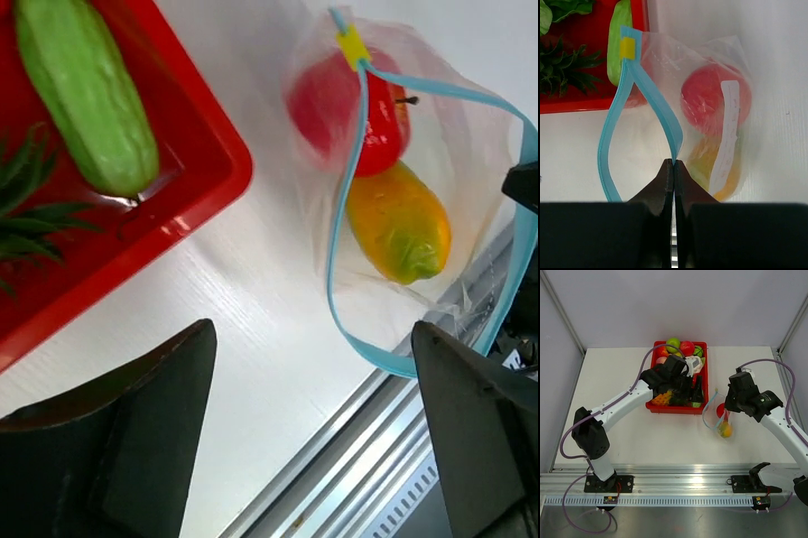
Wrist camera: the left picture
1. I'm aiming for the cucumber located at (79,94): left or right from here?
left
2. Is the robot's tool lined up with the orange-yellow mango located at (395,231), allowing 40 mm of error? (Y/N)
N.
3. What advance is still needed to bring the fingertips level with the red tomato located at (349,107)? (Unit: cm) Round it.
15
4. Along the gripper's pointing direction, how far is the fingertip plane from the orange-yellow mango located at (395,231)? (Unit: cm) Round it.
11
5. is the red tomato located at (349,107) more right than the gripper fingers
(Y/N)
Y.
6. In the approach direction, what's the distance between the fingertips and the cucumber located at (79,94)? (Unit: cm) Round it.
14
